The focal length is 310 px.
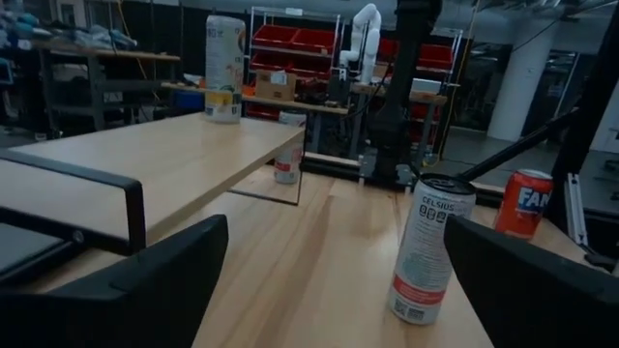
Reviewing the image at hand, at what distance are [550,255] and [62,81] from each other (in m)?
3.641

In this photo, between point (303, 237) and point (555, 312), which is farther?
point (303, 237)

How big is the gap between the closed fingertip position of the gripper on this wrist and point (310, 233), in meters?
0.396

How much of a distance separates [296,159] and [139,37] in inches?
152.83

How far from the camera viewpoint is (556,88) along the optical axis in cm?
406.5

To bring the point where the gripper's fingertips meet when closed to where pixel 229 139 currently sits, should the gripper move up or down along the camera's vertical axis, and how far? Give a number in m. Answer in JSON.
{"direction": "up", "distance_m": 0.068}

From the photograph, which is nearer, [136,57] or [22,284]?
[22,284]

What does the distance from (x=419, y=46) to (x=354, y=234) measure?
43.2 centimetres

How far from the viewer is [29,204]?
0.639 ft

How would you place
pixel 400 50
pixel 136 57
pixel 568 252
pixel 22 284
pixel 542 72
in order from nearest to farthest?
1. pixel 22 284
2. pixel 568 252
3. pixel 400 50
4. pixel 136 57
5. pixel 542 72

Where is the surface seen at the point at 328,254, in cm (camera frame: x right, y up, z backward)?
(2.4, -11.1, -44.8)

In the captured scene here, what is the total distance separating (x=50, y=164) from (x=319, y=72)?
3406 millimetres

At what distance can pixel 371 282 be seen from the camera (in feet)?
1.309

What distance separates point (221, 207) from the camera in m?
0.548

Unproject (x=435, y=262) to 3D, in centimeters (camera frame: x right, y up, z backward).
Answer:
(12.3, -8.5, -31.0)

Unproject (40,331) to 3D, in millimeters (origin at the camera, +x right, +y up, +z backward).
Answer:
(-36, -20, -41)

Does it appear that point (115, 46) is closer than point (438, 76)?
Yes

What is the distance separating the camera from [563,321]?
63 mm

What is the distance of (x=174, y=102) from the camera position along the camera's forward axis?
304.0 centimetres

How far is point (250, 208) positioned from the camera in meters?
0.561

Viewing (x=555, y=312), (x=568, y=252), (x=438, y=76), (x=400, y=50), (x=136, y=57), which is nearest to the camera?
(x=555, y=312)

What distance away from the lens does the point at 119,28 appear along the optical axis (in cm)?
348.4

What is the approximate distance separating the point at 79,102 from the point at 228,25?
320.2 cm

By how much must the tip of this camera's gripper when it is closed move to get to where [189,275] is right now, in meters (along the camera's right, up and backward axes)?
(-0.041, -0.006, 0.030)

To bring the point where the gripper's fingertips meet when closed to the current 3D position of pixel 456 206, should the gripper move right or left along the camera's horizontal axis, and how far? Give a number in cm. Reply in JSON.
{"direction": "right", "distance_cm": 12.4}

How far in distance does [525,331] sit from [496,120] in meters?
4.892

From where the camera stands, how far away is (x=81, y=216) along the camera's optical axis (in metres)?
0.189
